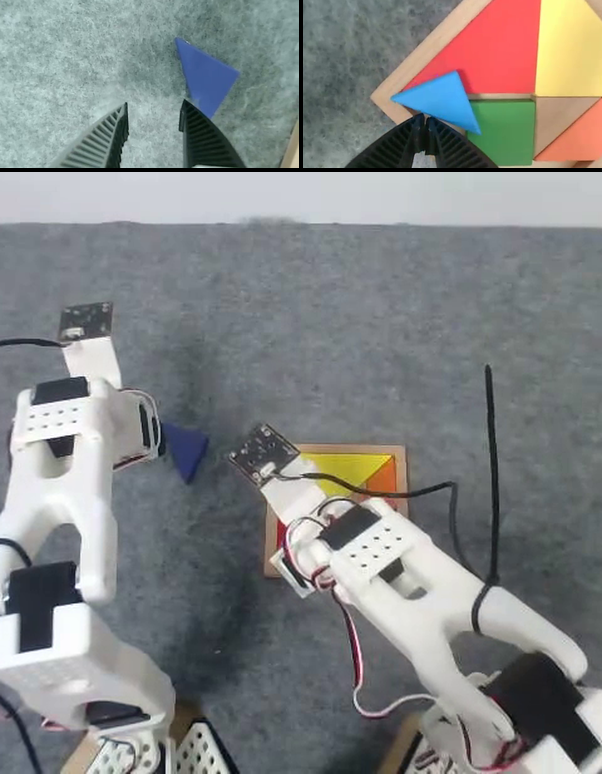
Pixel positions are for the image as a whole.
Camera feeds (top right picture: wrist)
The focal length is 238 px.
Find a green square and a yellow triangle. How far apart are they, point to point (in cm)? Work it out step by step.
Green square: at (502, 130), depth: about 12.7 cm
Yellow triangle: at (570, 47), depth: about 12.1 cm
Difference across the image: about 5.4 cm
Depth difference = 12.7 - 12.1 = 0.6 cm
Straight-line distance = sqrt(difference across the image^2 + depth difference^2) = sqrt(5.4^2 + 0.6^2) = 5.4 cm
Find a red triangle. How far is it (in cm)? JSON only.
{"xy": [491, 47], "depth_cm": 12.2}
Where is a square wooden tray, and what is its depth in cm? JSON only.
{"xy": [427, 47], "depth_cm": 12.2}
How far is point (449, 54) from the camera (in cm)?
12.3
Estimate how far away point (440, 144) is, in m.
0.105
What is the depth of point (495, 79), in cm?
12.4
